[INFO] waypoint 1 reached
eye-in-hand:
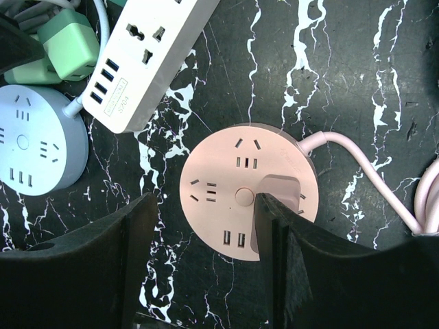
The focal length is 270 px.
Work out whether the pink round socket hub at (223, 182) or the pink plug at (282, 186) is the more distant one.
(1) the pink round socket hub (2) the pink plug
1
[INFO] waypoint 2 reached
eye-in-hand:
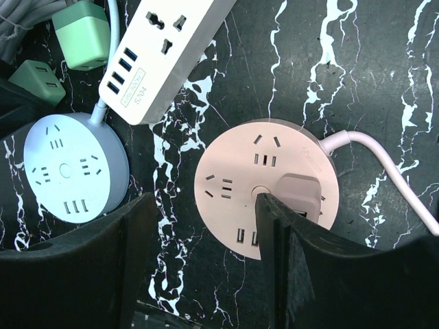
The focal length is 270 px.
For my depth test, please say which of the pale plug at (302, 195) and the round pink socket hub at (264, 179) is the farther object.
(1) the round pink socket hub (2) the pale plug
1
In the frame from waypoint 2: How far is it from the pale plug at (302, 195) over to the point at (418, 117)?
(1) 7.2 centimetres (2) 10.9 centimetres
2
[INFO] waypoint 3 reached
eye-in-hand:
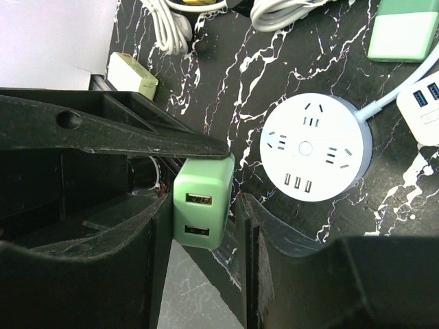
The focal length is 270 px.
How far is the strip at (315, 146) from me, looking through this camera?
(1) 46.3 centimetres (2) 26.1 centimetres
2
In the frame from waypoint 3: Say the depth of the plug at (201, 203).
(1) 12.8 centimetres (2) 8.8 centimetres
1
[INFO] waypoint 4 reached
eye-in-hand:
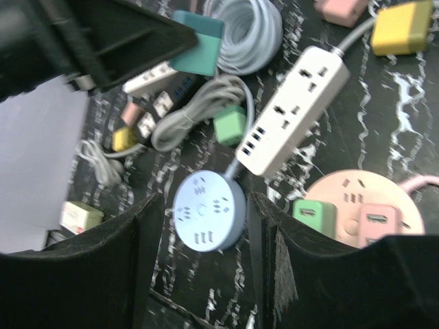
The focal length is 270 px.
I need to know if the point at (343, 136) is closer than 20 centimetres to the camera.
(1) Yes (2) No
2
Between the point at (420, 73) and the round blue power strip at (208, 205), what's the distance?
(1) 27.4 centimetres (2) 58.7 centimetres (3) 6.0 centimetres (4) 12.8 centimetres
1
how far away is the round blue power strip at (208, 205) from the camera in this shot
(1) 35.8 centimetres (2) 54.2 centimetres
1
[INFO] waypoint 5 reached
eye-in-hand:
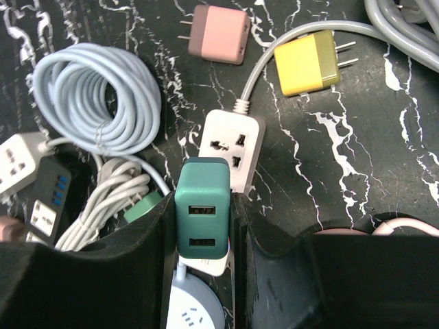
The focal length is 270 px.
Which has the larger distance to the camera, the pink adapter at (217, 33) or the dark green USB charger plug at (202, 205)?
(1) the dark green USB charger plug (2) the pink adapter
2
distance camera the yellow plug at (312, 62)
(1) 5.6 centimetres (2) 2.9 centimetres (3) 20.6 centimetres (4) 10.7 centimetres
3
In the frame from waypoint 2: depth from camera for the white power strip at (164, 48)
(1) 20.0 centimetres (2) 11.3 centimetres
1
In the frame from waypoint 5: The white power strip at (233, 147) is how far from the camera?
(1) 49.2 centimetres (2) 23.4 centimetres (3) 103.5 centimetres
2
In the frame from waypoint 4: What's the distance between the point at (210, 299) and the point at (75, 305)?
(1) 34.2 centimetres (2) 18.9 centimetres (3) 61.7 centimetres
1
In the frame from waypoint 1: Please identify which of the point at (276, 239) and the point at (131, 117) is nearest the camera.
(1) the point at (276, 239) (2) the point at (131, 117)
1
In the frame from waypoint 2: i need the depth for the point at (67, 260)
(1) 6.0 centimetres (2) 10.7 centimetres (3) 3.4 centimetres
1
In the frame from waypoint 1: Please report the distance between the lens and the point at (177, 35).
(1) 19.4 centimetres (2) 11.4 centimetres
1
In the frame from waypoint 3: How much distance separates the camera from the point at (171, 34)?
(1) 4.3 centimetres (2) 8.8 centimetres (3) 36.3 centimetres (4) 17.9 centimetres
3
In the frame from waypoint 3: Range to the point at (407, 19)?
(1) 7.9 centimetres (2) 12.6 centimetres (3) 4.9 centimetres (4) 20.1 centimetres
4
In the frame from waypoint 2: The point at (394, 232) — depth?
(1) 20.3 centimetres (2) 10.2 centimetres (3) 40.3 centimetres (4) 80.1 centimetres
1
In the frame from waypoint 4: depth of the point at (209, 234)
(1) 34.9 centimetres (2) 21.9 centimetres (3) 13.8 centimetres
1
